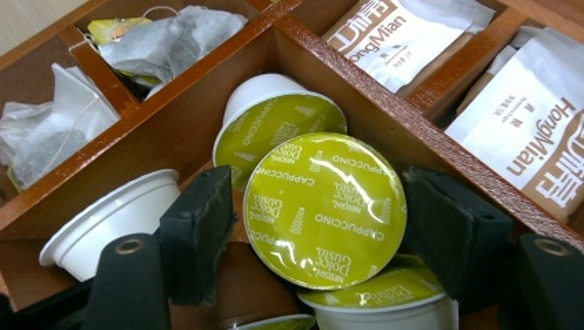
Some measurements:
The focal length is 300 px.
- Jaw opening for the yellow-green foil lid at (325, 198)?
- 0.046 m
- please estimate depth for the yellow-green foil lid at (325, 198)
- 0.097 m
